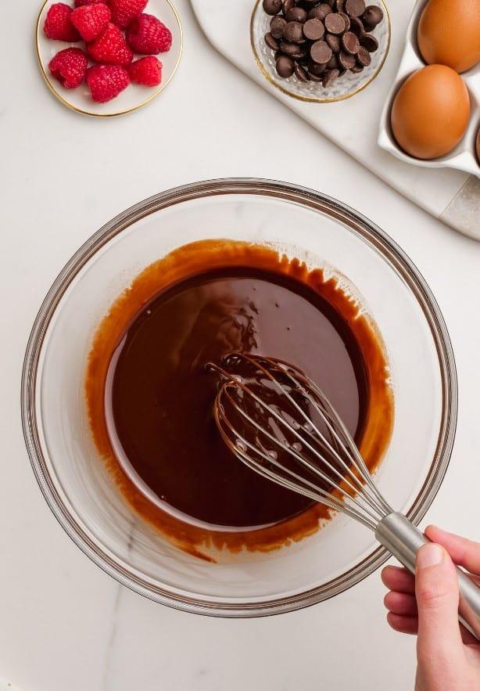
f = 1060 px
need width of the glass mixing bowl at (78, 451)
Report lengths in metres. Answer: 0.232 m
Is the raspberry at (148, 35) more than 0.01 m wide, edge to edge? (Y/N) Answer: Y
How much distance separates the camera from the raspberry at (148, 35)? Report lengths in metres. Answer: 0.590 m
